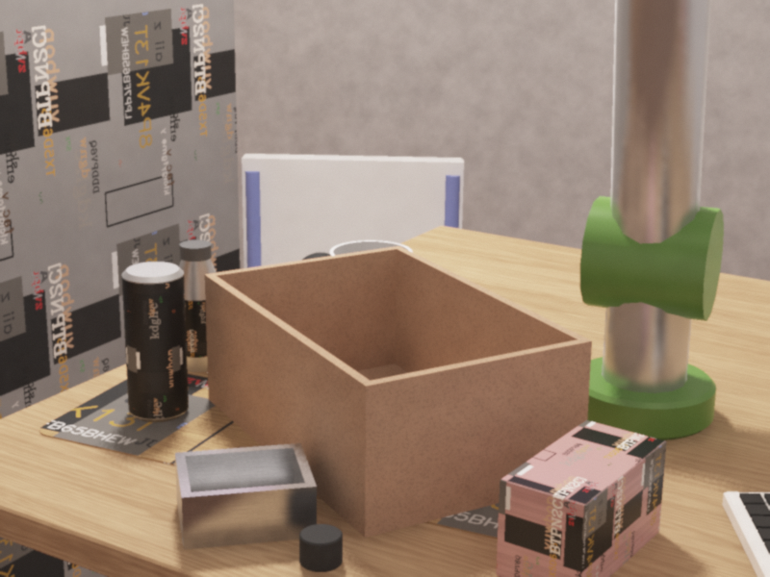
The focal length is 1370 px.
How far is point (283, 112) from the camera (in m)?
4.048
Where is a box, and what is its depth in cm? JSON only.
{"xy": [580, 504], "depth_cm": 90.2}
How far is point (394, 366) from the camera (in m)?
1.330
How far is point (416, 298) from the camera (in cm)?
128.2
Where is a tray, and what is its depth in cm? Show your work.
Position in the image: (244, 505)
Edge pixels: (177, 501), (316, 489)
Size in the image = √((316 - 177)² + (501 - 489)²) = 140 px
Actual size ≈ 10.0 cm
Distance from the camera = focal length · actual size / size in the image = 1370 · 10.0 / 140 = 97.9 cm
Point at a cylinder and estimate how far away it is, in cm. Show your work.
Position in the image: (320, 548)
Edge pixels: (299, 548), (342, 548)
Size in the image = 342 - 299 = 43 px
Actual size ≈ 3.0 cm
Distance from the camera = focal length · actual size / size in the image = 1370 · 3.0 / 43 = 95.6 cm
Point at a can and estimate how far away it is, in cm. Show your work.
Position in the image: (155, 340)
Edge pixels: (152, 261), (160, 421)
Size in the image = √((160 - 152)² + (421 - 261)²) = 160 px
Actual size ≈ 14.0 cm
Distance from the camera = focal length · actual size / size in the image = 1370 · 14.0 / 160 = 119.9 cm
